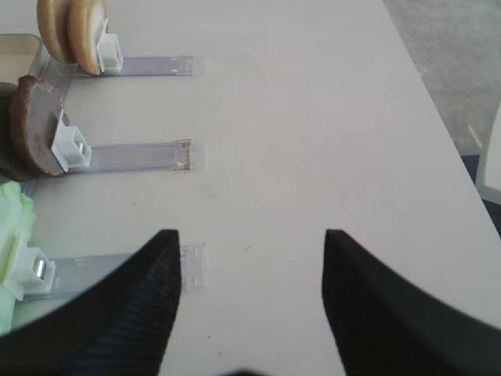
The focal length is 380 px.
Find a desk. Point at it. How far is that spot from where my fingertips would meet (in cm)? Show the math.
Where the fingertips would meet: at (251, 254), depth ≈ 12.2 cm
Desk: at (297, 117), depth ≈ 40.9 cm
Ahead = object depth - fingertip depth = 40.9 - 12.2 = 28.7 cm
Right of the fingertips ≈ 4.9 cm
Down from the fingertips ≈ -8.8 cm
Distance = sqrt(ahead^2 + right^2 + down^2) = sqrt(28.7^2 + 4.9^2 + (-8.8)^2) = 30.4 cm
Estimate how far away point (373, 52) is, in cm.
49.1
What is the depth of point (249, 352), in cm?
26.5
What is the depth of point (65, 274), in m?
0.284
